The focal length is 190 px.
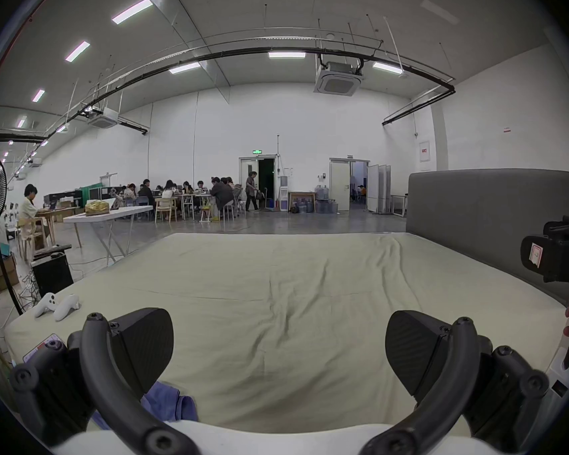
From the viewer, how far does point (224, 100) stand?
6.477 metres

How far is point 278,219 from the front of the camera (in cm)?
553.9

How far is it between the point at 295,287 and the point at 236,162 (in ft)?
23.840

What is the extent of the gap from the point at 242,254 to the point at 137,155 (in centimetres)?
951.5

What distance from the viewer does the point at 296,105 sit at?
21.684 feet

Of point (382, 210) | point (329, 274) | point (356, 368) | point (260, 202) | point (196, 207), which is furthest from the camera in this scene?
point (260, 202)

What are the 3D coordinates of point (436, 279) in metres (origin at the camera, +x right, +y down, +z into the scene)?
(0.622, 0.220, 0.598)

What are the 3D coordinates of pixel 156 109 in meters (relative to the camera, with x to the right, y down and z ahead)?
(-5.984, -5.447, 6.356)

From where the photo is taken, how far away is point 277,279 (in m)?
0.702

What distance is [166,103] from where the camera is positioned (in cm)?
633.6

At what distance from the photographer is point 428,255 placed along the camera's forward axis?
2.842 feet

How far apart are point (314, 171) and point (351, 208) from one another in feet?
7.478

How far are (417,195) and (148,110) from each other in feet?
34.440

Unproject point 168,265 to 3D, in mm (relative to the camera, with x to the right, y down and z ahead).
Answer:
(-550, 186, 783)

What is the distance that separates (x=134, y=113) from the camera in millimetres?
6283

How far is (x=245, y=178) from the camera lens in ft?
23.845

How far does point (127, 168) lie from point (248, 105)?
659.6 centimetres

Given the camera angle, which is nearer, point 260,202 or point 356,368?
point 356,368

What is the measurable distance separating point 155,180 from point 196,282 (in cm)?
869.7

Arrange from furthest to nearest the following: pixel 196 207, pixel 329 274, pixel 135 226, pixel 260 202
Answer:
1. pixel 260 202
2. pixel 196 207
3. pixel 135 226
4. pixel 329 274

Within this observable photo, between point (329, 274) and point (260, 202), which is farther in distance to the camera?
point (260, 202)

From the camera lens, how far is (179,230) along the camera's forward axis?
3.842m

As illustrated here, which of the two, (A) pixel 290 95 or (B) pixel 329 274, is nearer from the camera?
(B) pixel 329 274
